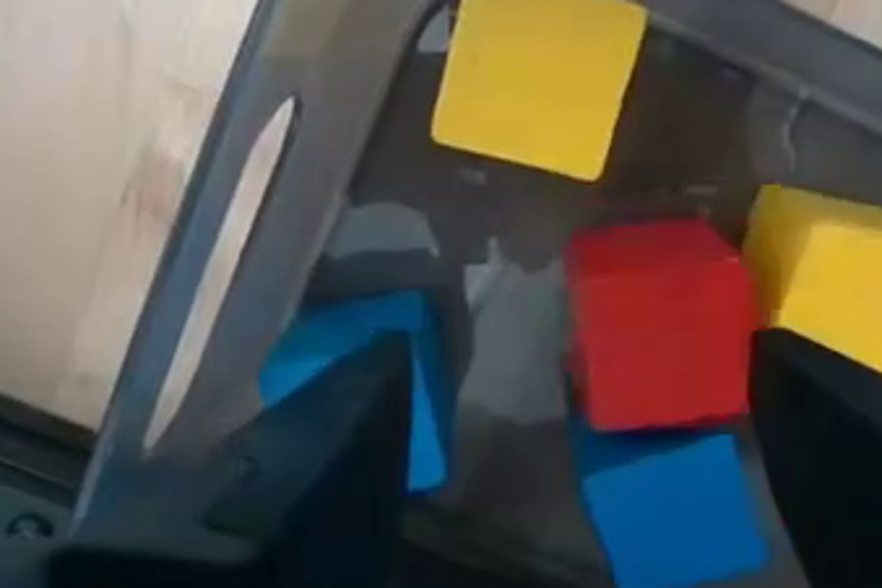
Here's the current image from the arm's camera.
Question: Suppose the red cube located at column 659, row 321 moved straight down the image without any sideways drift. Would it end up in the right half of the frame?
Answer: yes

Question: Which half of the photo could be discarded by mistake without losing the blue cube located at column 669, row 511, left or right?
Answer: left

Question: From the middle of the image, which direction, right or left, should a sideways sweep go so that it meets the red cube located at column 659, row 321 on its way to the border?
Answer: right

Question: Viewed upside down, would the red cube located at column 659, row 321 look higher in the photo than the yellow cube located at column 542, row 66?
Answer: yes

Question: Suppose the image is a map with north at the bottom. Is the red cube located at column 659, row 321 north of the blue cube located at column 669, row 511?
Answer: no

